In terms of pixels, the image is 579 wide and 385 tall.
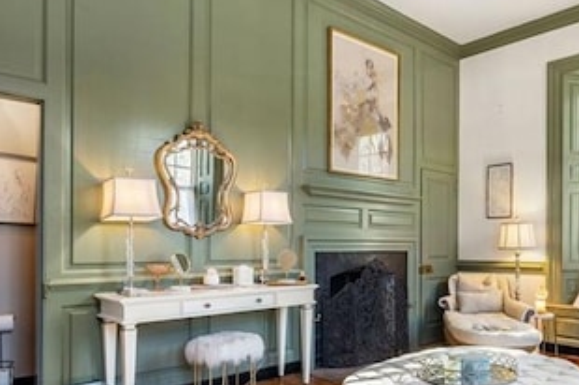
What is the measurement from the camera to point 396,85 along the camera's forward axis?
17.8 ft

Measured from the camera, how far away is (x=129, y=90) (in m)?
3.81

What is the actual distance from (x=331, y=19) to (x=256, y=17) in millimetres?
864

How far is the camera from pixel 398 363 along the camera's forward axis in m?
2.63

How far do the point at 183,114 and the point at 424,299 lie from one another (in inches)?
126

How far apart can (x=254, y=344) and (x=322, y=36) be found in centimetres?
290

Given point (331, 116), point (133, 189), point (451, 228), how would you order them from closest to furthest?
point (133, 189) → point (331, 116) → point (451, 228)

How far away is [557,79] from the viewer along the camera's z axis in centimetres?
500

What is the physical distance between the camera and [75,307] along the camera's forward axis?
3460 millimetres

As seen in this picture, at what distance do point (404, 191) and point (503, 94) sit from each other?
65.3 inches

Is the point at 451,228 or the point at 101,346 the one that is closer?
the point at 101,346

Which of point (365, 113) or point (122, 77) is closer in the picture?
point (122, 77)

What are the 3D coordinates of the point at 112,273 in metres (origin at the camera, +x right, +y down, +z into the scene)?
(-1.13, 0.57, 3.62)

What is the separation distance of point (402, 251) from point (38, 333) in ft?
10.9

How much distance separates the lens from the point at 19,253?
455 cm

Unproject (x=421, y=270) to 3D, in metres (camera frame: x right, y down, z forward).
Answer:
(1.49, 0.87, 5.41)

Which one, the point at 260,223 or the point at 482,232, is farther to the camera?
the point at 482,232

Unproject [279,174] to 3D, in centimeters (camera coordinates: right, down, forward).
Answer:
(-4, -13, 446)

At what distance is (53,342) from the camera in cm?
335

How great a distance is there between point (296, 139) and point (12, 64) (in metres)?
2.04

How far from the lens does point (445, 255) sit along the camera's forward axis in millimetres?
5702

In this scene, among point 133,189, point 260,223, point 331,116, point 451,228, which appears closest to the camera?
point 133,189

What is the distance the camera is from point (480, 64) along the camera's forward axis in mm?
5872
